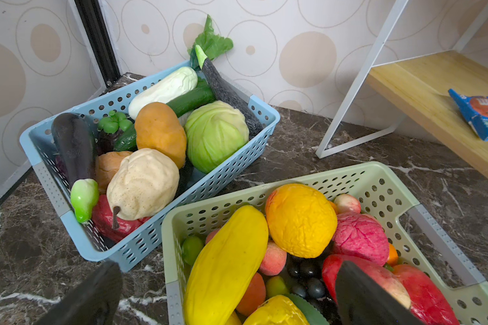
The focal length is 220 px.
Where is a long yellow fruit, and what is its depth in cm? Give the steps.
Location: (224, 269)
Opposite edges: (198, 255), (249, 284)
Size in pixels = sqrt((249 - 198)**2 + (284 - 255)**2) = 59 px
True size ~ 5.2 cm
Distance = focal length * true size / size in pixels = 220 * 5.2 / 59 = 19.4 cm
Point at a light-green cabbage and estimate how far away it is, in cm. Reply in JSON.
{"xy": [216, 135], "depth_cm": 28.1}
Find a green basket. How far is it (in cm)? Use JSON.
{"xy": [367, 174], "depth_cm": 30.3}
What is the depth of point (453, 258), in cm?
22.7
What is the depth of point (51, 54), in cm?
40.1
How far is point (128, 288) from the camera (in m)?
0.256
